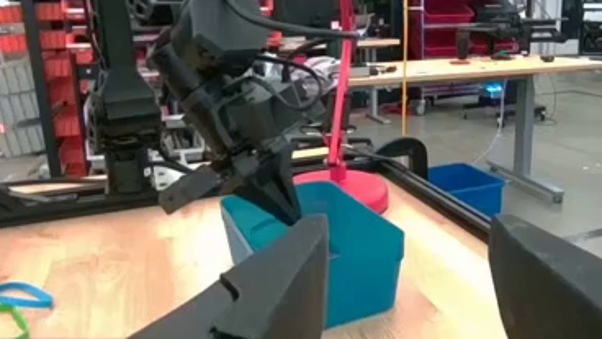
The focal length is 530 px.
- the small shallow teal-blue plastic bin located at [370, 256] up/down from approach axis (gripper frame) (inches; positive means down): 7.1
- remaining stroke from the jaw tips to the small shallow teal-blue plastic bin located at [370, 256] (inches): 10.8
